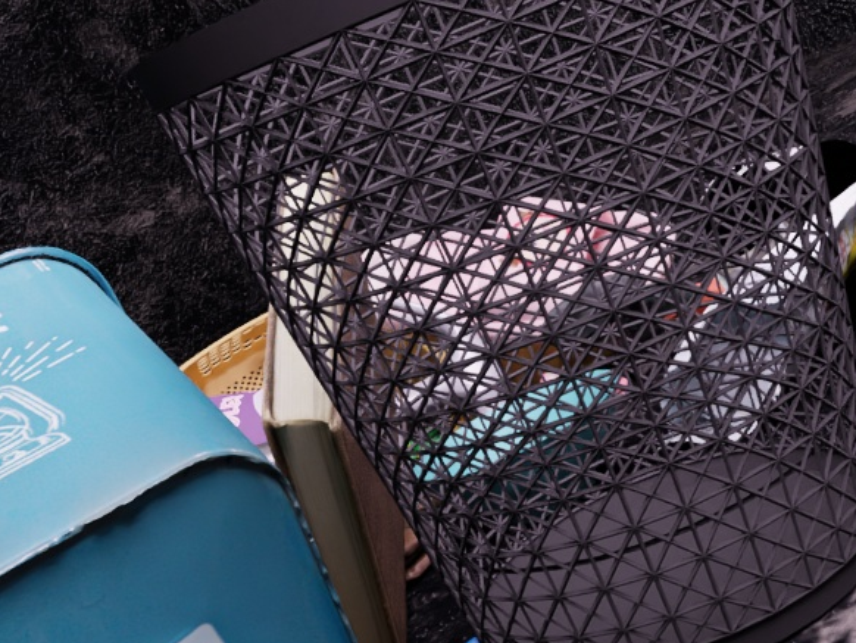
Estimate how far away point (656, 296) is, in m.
0.724
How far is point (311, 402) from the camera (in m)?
0.894
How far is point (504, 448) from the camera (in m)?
0.693
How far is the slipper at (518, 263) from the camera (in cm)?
86.8
